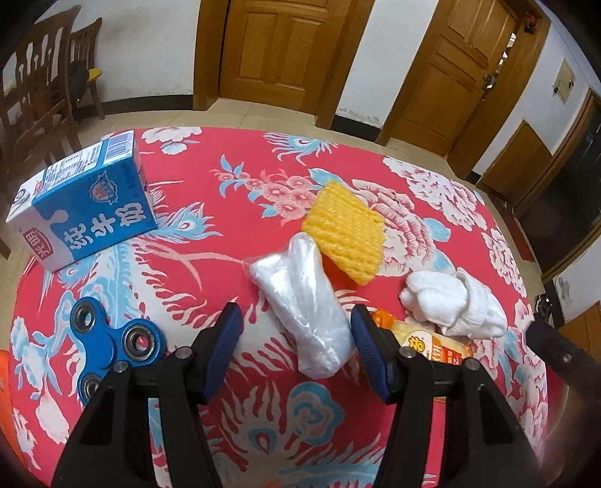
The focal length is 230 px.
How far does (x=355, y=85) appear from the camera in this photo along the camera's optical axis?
116.8 centimetres

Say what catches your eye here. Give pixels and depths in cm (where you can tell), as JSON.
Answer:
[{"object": "clear crumpled plastic bag", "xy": [304, 300]}, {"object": "yellow foam net", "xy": [348, 235]}, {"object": "red floral tablecloth", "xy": [233, 180], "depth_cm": 18.5}, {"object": "orange snack wrapper", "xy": [425, 344], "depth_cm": 11.2}, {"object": "blue milk carton", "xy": [86, 203]}, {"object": "blue fidget spinner", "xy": [113, 345], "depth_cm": 8.6}]

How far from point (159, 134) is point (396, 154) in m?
1.68

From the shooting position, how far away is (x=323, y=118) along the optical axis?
4.595 feet

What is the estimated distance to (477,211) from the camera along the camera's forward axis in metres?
0.27

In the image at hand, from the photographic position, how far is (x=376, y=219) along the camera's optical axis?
164 millimetres

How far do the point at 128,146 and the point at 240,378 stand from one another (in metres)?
0.14

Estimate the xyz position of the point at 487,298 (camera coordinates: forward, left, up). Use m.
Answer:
(0.120, -0.135, -0.035)

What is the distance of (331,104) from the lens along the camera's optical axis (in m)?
1.30

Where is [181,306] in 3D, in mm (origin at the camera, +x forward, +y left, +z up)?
(119, 67, -34)

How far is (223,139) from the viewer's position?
21.9 cm

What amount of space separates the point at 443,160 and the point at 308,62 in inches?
58.11

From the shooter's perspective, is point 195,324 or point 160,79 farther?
point 160,79

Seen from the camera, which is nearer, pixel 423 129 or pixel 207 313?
pixel 207 313

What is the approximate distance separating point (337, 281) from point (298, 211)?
0.211 feet

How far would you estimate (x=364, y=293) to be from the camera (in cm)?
15.0

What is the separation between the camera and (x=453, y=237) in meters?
0.21

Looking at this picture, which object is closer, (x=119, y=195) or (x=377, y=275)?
(x=119, y=195)
